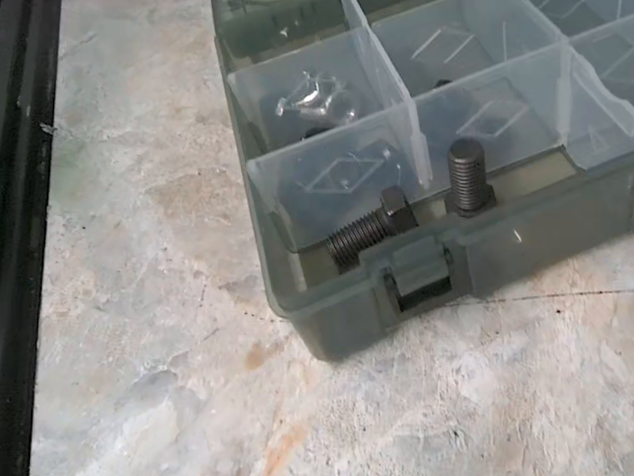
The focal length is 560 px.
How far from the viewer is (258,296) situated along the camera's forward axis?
0.269 meters

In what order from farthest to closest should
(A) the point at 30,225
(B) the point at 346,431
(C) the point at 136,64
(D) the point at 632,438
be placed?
(C) the point at 136,64, (A) the point at 30,225, (B) the point at 346,431, (D) the point at 632,438

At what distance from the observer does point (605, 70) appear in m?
0.239

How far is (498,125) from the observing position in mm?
248

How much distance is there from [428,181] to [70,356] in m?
0.179

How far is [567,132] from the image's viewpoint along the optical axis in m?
0.249

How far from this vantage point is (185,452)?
0.766 feet

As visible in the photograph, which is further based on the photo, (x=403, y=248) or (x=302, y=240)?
(x=302, y=240)

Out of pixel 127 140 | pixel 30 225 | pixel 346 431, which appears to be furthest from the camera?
pixel 127 140

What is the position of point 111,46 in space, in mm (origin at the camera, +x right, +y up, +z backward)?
(-149, 135, -460)

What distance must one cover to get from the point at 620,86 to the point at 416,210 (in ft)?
0.368

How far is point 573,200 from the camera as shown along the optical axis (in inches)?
7.83

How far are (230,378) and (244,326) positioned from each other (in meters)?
0.024

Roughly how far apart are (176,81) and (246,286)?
0.187m

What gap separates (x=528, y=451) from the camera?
190mm

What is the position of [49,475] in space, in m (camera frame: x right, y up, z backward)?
(-0.102, -0.088, -0.246)

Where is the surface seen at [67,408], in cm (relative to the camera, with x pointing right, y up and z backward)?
(-10.2, -6.8, -26.4)

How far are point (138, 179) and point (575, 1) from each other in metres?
0.263

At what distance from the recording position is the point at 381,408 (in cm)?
21.7

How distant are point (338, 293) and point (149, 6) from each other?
1.218ft

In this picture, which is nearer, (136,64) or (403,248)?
(403,248)

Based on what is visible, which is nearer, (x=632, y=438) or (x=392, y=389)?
(x=632, y=438)

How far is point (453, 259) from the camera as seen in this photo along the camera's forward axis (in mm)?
206
